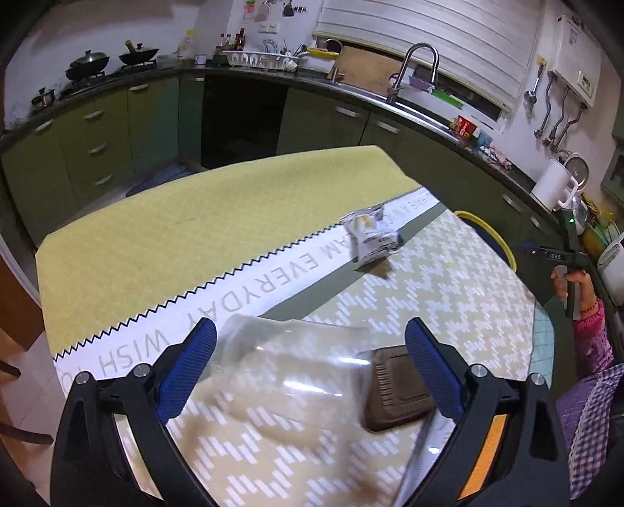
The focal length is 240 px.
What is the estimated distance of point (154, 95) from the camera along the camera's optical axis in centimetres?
101.7

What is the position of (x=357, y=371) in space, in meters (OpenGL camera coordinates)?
(0.037, -0.090, -0.169)

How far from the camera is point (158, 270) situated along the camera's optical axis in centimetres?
18.9

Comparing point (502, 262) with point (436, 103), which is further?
point (436, 103)

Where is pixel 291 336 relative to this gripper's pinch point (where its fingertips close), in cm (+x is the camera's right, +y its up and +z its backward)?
(-1.4, -3.1, -5.6)

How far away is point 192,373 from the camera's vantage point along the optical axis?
3.17 inches

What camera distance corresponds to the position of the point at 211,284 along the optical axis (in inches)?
7.87

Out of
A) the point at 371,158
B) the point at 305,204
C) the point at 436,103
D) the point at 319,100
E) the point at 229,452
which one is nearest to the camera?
the point at 229,452

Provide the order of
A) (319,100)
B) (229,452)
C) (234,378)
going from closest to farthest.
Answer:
(229,452), (234,378), (319,100)

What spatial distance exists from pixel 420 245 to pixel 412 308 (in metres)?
0.117

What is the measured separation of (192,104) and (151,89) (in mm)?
322

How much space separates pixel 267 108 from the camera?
1.032m

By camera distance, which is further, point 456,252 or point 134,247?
point 456,252

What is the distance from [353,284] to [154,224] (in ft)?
0.717

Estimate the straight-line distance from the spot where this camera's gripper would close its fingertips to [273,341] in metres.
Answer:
0.066

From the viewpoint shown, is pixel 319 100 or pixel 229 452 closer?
pixel 229 452

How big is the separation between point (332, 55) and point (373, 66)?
27.9 centimetres

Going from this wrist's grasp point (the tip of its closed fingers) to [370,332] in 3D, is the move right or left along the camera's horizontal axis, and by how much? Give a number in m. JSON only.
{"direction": "right", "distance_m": 0.055}

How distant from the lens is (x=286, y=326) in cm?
19.1

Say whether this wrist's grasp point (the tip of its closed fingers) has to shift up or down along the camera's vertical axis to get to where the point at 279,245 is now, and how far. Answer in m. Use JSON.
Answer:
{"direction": "up", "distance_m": 0.045}

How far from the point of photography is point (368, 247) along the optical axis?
0.831ft

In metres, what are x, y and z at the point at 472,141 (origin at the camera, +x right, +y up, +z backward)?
(0.928, 0.646, -1.023)

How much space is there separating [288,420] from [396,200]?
36.6 cm

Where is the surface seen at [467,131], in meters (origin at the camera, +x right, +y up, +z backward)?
(0.870, 0.687, -0.988)

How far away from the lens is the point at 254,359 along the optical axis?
0.543ft

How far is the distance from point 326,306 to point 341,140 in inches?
37.50

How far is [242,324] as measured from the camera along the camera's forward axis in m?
0.183
